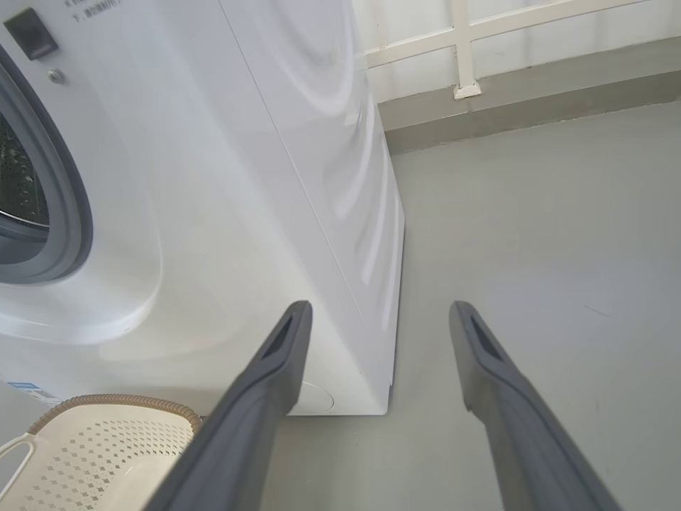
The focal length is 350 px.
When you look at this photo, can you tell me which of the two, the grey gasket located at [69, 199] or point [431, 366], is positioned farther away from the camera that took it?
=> Point [431, 366]
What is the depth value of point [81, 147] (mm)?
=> About 239 millimetres
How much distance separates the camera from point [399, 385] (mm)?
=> About 454 millimetres
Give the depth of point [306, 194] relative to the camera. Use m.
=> About 0.269 metres
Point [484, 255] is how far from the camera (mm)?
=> About 569 millimetres
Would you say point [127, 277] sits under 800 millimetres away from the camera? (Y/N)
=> Y
